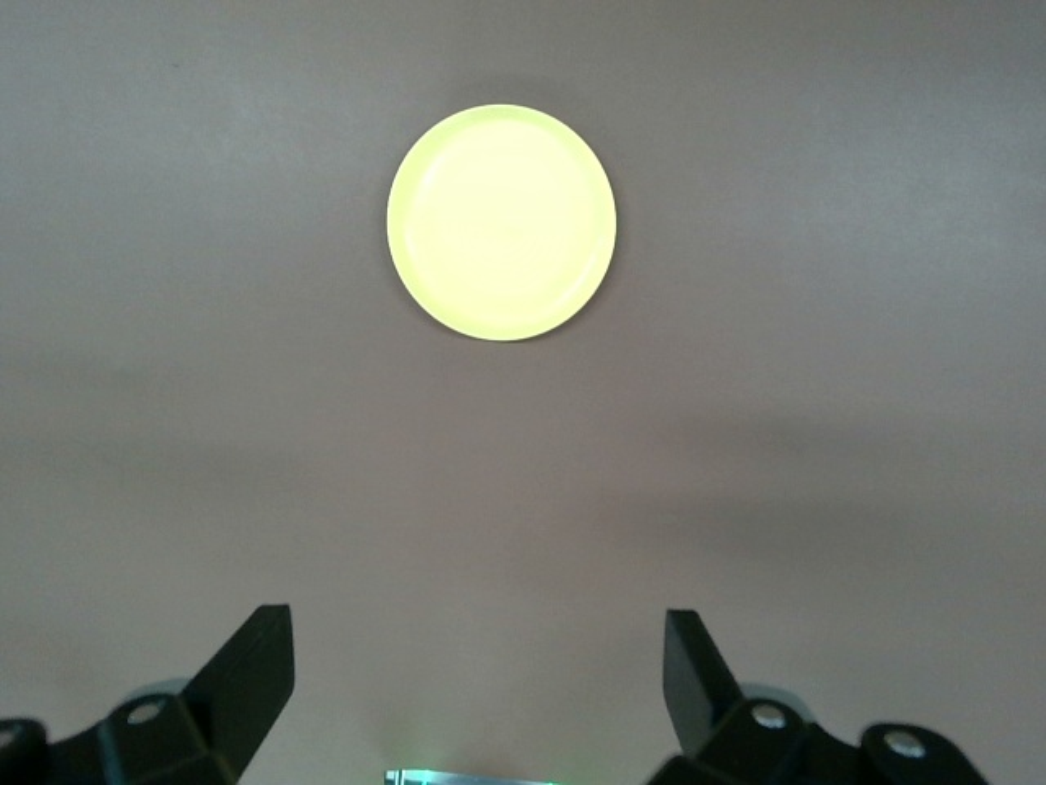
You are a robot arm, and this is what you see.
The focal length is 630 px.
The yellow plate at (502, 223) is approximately 18.8 centimeters in width.
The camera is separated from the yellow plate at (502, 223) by 52.3 centimeters.
